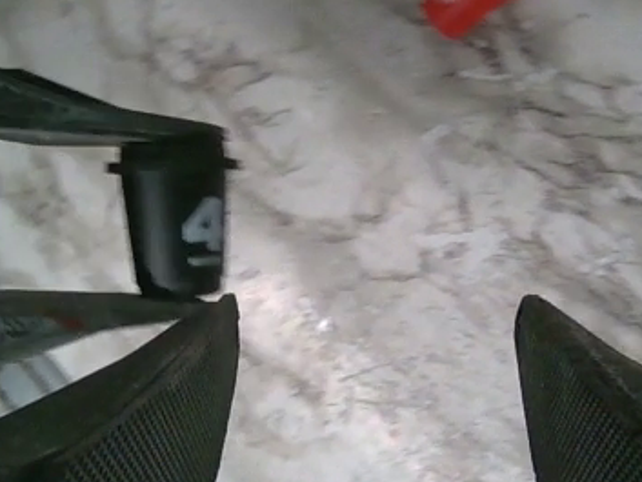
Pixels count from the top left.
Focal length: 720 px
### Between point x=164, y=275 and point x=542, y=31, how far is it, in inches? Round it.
9

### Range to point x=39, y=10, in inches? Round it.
18

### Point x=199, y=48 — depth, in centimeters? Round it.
41

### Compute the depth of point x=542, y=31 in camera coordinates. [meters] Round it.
0.32

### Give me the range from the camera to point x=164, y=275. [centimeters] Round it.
20

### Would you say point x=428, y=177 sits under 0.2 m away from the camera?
no

